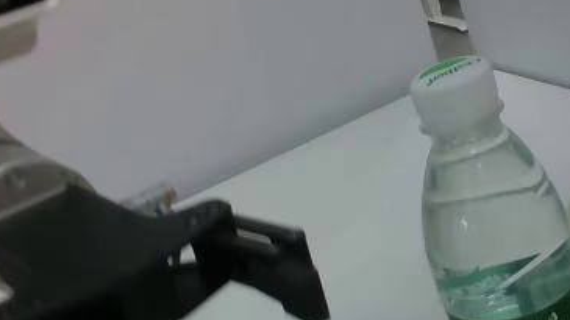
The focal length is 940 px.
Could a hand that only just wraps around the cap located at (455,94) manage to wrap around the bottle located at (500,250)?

no

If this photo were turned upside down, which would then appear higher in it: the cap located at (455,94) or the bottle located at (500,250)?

the bottle

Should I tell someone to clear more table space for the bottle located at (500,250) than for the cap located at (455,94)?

yes

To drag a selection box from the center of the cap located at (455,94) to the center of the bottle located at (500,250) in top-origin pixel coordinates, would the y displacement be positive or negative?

positive

